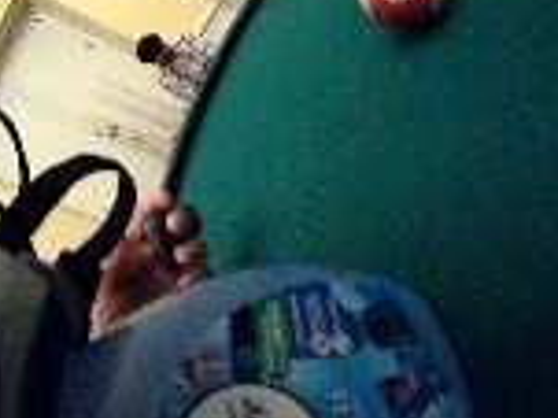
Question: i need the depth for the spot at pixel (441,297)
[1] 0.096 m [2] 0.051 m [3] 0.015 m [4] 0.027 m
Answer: [1]

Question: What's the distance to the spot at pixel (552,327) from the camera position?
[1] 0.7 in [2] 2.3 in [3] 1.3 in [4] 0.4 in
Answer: [2]

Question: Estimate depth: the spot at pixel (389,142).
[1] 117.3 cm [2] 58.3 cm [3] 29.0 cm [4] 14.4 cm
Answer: [4]

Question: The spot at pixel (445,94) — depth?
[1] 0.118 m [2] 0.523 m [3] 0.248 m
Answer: [1]

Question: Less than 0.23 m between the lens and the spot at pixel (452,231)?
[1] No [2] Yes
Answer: [2]

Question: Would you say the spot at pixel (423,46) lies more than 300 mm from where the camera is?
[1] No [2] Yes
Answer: [1]

